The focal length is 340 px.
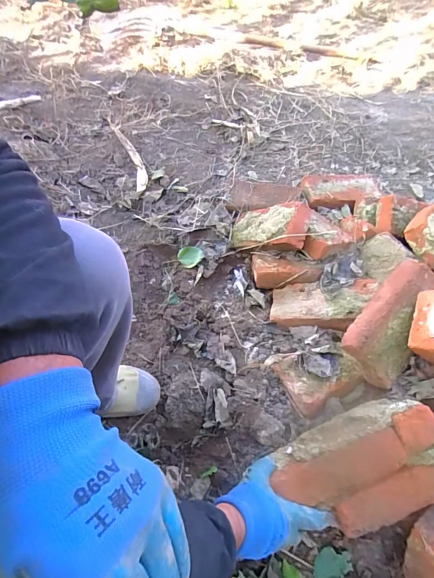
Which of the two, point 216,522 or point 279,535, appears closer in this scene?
point 216,522

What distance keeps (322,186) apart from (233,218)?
0.948 ft

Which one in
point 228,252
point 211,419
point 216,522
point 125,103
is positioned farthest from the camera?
point 125,103

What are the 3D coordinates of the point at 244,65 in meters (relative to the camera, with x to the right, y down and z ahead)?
(0.105, -0.856, 1.269)

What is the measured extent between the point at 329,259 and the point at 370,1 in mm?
1559

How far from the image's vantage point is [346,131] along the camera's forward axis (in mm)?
1244

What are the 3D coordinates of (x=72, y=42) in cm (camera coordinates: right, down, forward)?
(-54.7, -93.5, 123.6)

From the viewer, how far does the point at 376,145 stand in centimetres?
124.0

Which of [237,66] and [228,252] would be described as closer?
[228,252]

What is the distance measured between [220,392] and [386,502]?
31.1cm

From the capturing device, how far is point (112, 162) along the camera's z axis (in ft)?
3.378

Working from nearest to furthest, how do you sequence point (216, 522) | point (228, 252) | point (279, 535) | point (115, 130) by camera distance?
point (216, 522) < point (279, 535) < point (228, 252) < point (115, 130)

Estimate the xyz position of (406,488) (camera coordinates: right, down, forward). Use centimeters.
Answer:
(26.6, 28.0, 50.7)

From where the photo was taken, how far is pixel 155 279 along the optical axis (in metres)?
0.905

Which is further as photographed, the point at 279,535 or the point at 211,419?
the point at 211,419

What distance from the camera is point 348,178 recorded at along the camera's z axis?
106.0 cm

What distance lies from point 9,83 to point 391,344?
131.6 centimetres

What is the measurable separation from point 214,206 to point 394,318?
1.879 feet

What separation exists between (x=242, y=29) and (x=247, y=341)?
4.895 ft

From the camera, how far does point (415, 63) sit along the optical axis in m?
1.408

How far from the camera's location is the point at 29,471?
0.182 meters

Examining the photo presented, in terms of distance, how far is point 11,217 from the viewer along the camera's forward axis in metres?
0.263

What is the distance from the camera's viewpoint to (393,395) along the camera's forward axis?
0.617 meters
